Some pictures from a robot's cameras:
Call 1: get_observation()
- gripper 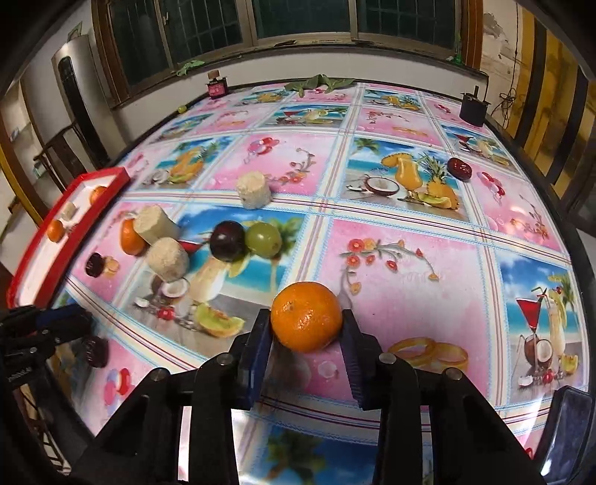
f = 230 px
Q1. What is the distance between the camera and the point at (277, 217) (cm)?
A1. 18.7 centimetres

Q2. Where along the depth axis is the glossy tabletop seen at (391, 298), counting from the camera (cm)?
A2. 13.7 centimetres

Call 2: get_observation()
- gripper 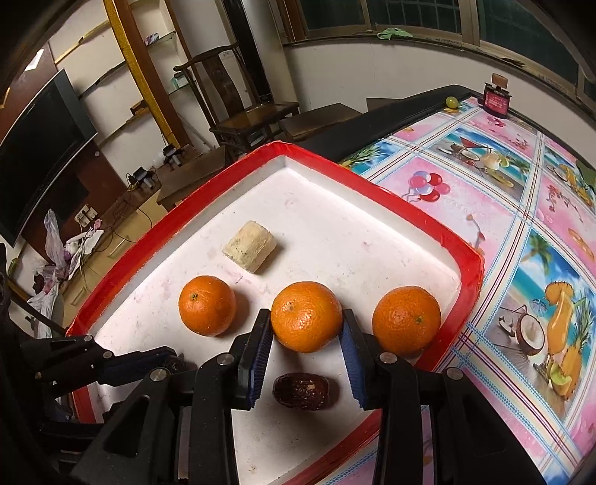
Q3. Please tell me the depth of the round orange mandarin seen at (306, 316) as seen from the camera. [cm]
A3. 10.0 centimetres

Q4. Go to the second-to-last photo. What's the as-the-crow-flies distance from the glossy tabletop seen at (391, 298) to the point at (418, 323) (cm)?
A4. 2.4 centimetres

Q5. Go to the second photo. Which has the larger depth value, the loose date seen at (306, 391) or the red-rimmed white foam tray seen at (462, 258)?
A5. The red-rimmed white foam tray

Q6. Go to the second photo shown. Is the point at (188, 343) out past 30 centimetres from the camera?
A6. Nope

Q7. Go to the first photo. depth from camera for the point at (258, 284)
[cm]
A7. 15.2 centimetres

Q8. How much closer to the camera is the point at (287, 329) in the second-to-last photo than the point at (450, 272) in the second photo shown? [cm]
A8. 2.8 centimetres

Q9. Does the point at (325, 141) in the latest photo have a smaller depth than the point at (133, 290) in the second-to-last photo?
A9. Nope

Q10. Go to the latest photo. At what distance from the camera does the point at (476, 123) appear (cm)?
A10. 24.9 centimetres

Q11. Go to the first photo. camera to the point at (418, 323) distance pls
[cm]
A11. 12.5 centimetres

